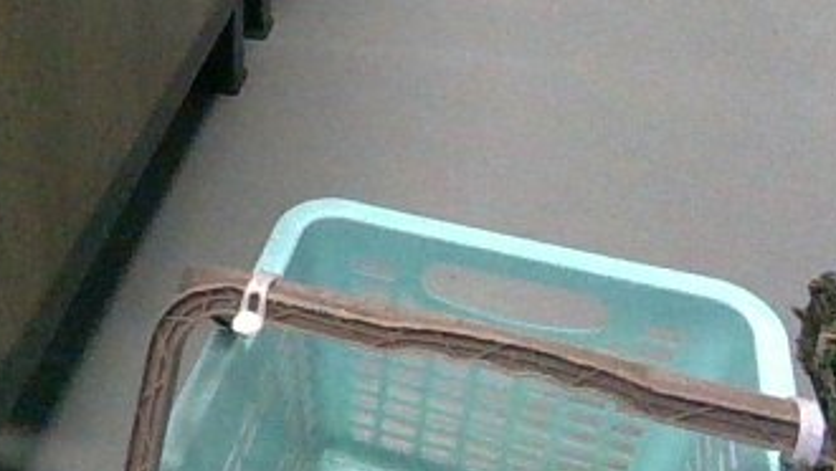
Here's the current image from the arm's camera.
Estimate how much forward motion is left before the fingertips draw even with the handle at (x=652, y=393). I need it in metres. Something like 0.179 m.
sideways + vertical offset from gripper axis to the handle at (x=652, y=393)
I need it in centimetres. You'd move 12.3 cm right and 20.5 cm down.
